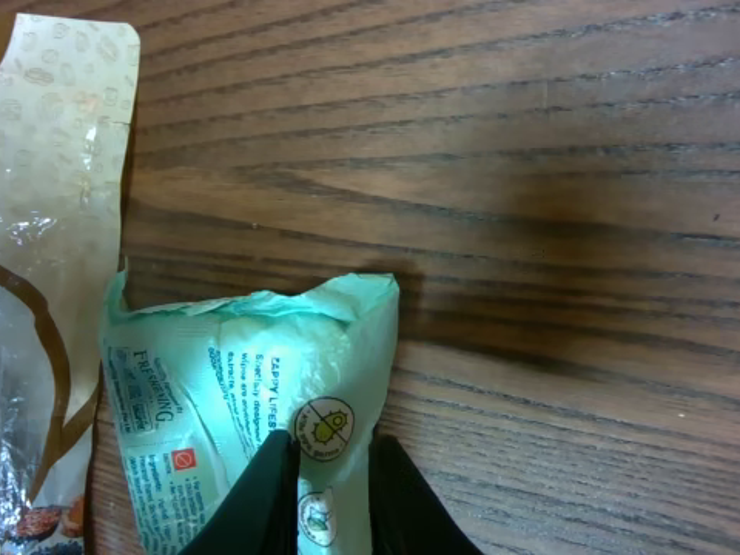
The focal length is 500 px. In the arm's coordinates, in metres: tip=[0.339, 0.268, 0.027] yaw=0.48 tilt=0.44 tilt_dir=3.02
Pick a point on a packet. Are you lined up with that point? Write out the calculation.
Packet: at (232, 369)
Going straight down, the gripper lands at: (353, 446)
Gap right in the image ≈ -0.031 m
Gap up in the image ≈ 0.010 m
Image right, in the arm's axes = (cos(yaw), sin(yaw)) = (cos(0.48), sin(0.48)) = (0.887, 0.462)
Image up, in the arm's axes = (-sin(yaw), cos(yaw)) = (-0.462, 0.887)
Move = gap right × image right + gap up × image up = -0.031 × (0.887, 0.462) + 0.010 × (-0.462, 0.887) = (-0.032, -0.005) m
New position = tip + move = (0.339, 0.268) + (-0.032, -0.005) = (0.307, 0.263) m
Distance to move = √((-0.032)² + (-0.005)²) = 0.032 m
Lined up (within 0.02 m)? 0.032 ≥ 0.02, so no
